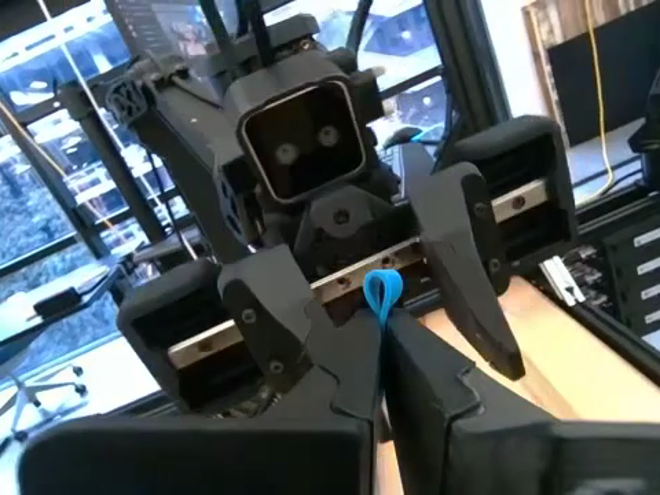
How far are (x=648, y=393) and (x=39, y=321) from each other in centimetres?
199.9

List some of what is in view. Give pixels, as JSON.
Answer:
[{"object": "blue clip ring", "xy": [381, 293]}]

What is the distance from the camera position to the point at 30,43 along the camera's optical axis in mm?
2718

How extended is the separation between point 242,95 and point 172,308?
90mm

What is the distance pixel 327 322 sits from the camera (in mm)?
141

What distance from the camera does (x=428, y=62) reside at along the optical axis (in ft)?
10.208

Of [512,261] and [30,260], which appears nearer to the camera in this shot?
[512,261]

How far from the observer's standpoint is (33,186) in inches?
117.59

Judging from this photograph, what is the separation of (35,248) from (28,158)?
24.24 inches

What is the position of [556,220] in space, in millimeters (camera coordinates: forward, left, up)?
(190, -98, 12)

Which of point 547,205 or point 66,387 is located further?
point 66,387

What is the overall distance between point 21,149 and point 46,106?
330 millimetres

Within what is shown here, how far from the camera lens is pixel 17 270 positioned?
3122 millimetres

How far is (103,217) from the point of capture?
122.92 inches

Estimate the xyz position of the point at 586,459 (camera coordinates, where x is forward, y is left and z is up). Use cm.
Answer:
(3.5, -2.1, -1.7)

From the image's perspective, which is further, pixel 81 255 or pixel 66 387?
pixel 81 255

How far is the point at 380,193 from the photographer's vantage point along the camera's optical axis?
7.53 inches

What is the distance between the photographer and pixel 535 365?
45.7cm
